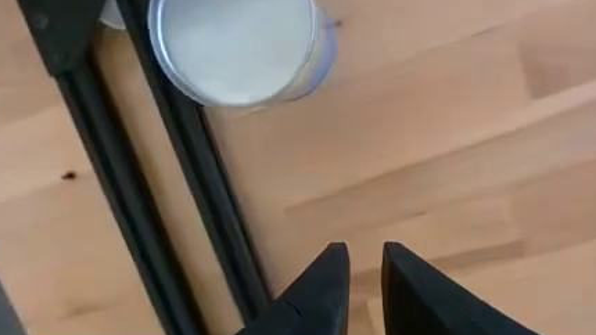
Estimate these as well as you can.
Tell me the distance between the camera and the black frame rail at (201, 166). Answer in centimetres. A rough figure will do.
Answer: About 28 cm.
distance from camera to the spot at (520, 195), in centimetres? A rough figure will do.
Answer: About 27 cm.
What's the depth to the spot at (290, 323), in centimetres? A rough figure will do.
Answer: About 6 cm.
Let me check the distance from the spot at (520, 195) to the spot at (182, 74). Answer in centimetres. A rough figure will do.
Answer: About 21 cm.
the spot at (313, 42) vs the spot at (477, 267), which is further away
Answer: The spot at (477, 267).
Straight-line distance, the black frame rail at (201, 166) to the spot at (290, 323), in centimetres? A rough figure will do.
Answer: About 22 cm.
In this picture, how far from the camera is the spot at (391, 141), in centimetres? A rough figure will do.
Answer: About 27 cm.
